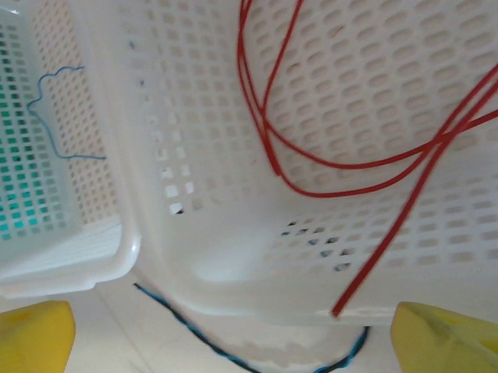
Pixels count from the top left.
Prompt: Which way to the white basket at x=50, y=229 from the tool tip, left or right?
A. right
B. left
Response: B

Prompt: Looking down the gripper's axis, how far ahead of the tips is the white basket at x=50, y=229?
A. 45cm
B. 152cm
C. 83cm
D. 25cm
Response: D

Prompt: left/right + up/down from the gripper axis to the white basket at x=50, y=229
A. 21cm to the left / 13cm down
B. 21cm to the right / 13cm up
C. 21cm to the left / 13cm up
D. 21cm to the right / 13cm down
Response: A

